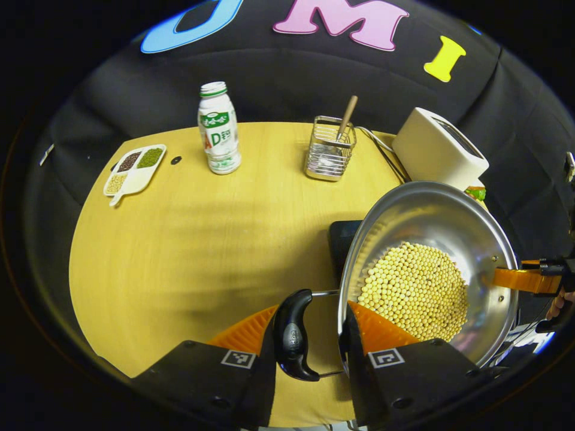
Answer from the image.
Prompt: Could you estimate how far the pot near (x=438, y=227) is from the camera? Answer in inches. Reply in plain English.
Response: The camera is separated from the pot near (x=438, y=227) by 7.7 in.

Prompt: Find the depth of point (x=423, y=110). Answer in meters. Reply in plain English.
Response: The distance from the camera to point (x=423, y=110) is 0.312 m.

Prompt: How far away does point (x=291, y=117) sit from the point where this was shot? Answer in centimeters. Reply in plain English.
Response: The distance from the camera to point (x=291, y=117) is 55.4 cm.

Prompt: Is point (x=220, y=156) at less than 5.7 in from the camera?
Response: no

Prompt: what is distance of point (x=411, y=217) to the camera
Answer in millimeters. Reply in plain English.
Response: Along the camera's viewing axis, point (x=411, y=217) is 190 mm out.

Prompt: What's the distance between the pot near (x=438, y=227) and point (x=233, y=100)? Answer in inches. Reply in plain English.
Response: As the crow flies, the pot near (x=438, y=227) to point (x=233, y=100) is 24.3 in.

